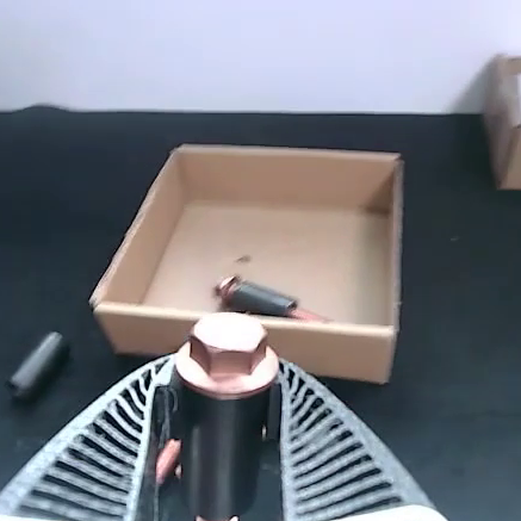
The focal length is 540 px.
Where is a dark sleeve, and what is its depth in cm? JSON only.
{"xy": [38, 361], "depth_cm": 31.8}
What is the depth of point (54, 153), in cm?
53.3
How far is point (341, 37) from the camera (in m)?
0.471
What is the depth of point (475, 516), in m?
0.241
